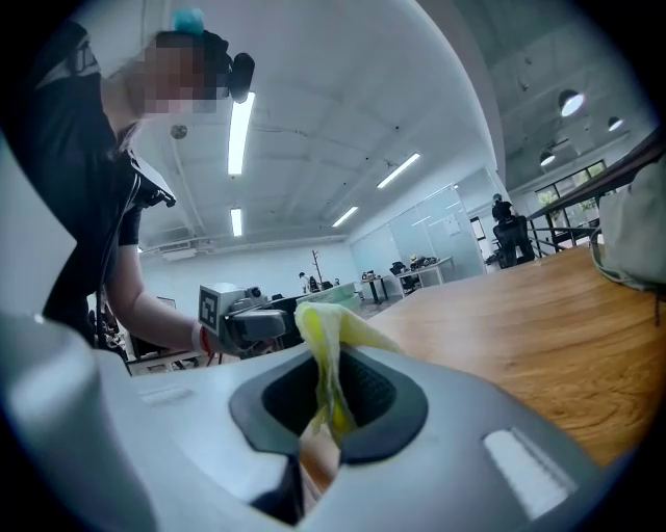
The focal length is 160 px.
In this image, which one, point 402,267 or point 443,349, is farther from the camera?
point 402,267

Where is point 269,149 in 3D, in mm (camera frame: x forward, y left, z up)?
(2534, 1243, 2325)

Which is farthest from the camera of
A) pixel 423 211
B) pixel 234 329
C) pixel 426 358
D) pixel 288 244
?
pixel 288 244

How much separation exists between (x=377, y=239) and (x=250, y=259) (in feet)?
14.197

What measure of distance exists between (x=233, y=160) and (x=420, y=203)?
433.4 cm

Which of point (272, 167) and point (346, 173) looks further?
point (346, 173)

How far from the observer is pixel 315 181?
3.996 meters

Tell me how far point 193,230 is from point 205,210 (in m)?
0.659

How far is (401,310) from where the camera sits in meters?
0.675

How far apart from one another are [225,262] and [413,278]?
219.23 inches

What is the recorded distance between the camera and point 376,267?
552.0 cm

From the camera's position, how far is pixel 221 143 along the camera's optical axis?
76.89 inches

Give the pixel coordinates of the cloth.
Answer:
[324,343]

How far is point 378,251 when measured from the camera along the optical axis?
537.2cm

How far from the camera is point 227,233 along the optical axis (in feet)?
13.837

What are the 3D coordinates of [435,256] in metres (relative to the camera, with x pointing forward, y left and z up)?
(3.775, -2.748, 0.308)

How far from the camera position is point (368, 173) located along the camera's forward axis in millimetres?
3912

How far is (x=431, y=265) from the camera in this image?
2717 mm
